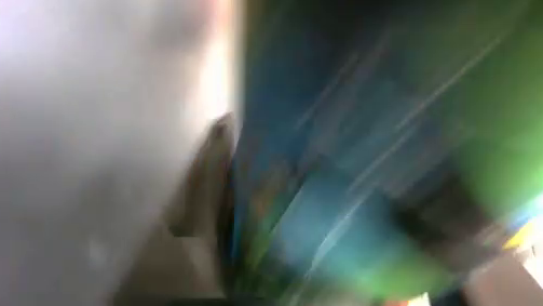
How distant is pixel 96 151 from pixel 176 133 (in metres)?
0.036

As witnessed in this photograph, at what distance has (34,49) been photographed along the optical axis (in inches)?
7.17

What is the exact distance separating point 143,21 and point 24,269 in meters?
0.147

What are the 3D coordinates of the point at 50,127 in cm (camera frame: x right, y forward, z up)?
(-9.8, 15.8, 1.2)

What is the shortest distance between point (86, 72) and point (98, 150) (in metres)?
0.048

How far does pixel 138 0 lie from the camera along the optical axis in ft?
0.721

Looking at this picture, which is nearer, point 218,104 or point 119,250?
point 119,250

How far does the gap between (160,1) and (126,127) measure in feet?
0.334

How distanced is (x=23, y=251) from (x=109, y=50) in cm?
11.0

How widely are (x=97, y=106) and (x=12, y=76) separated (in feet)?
0.141

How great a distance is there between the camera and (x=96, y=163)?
154mm

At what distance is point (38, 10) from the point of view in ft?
0.651

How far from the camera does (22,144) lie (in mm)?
151

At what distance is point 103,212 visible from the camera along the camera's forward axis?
14.5 cm

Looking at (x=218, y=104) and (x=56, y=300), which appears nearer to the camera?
(x=56, y=300)

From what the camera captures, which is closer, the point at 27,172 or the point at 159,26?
the point at 27,172

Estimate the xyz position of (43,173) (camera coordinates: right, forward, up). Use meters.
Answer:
(-0.093, 0.146, -0.008)

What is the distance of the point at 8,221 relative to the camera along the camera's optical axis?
133 millimetres

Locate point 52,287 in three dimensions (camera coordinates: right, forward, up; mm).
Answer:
(-76, 126, -47)

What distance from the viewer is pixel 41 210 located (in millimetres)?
138

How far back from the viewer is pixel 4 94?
6.44 inches
